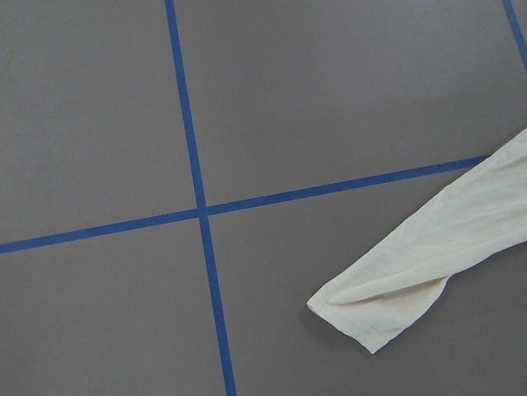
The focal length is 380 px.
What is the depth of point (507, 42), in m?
0.45
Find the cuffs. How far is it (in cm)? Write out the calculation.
Pixel: (362, 327)
Edge pixels: (309, 299), (382, 346)
Apparent span = sqrt((382 - 309)**2 + (346 - 299)**2) = 87 px
True span ~ 8.5 cm
Depth = focal length * true span / apparent span = 380 * 8.5 / 87 = 37.1 cm
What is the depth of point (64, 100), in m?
0.43
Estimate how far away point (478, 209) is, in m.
0.41
